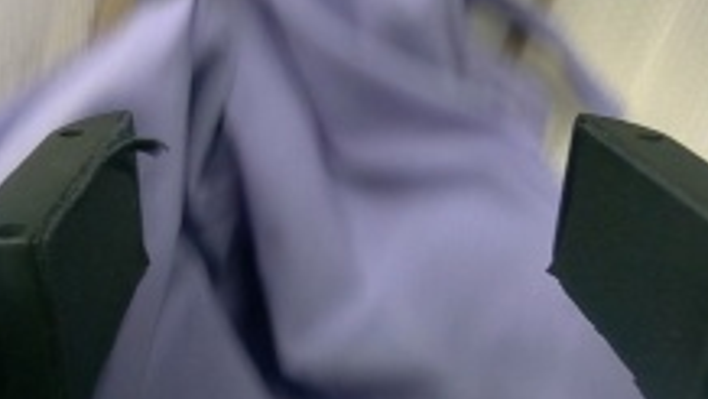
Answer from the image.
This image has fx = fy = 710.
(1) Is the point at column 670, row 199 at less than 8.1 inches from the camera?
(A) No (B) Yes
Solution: B
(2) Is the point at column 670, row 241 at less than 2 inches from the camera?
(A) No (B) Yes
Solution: A
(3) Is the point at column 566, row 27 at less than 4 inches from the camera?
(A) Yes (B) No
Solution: B
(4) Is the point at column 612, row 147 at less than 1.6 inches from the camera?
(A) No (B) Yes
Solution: A
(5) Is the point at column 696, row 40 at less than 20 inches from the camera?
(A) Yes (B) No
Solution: A
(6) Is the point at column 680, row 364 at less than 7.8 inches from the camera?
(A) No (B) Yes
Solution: B
